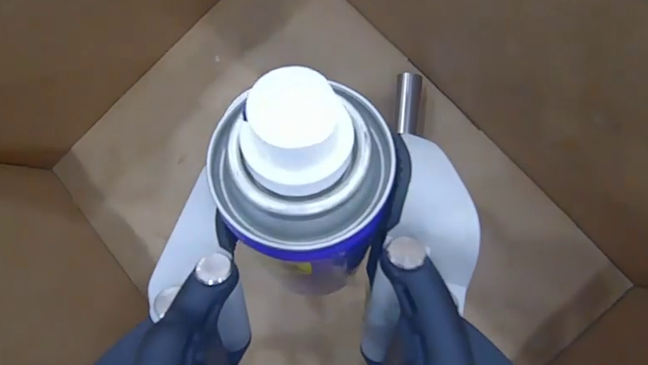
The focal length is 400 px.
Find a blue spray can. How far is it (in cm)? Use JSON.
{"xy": [300, 177], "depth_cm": 8.0}
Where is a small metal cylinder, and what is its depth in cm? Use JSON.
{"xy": [409, 103], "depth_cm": 22.0}
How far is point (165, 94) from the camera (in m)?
0.256
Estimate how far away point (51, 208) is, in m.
0.240
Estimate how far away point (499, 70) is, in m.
0.158
